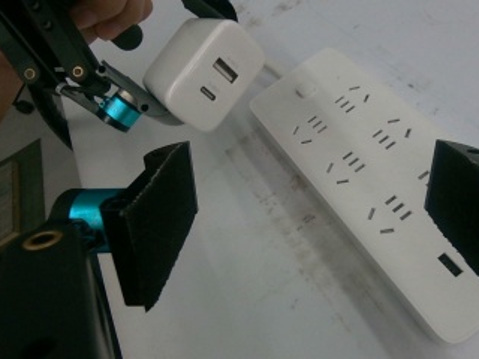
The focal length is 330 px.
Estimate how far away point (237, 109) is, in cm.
30.6
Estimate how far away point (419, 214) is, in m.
0.184
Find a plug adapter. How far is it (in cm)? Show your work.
Position in the image: (205, 68)
Endpoints: (170, 112), (238, 25)
Span in the image = sqrt((238 - 170)**2 + (112 - 25)**2) = 110 px
Physical span ~ 4.8 cm
Distance from the camera = focal length * physical span / span in the image = 330 * 4.8 / 110 = 14.4 cm
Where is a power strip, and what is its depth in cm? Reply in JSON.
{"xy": [355, 138], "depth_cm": 22.0}
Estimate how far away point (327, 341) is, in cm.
19.3
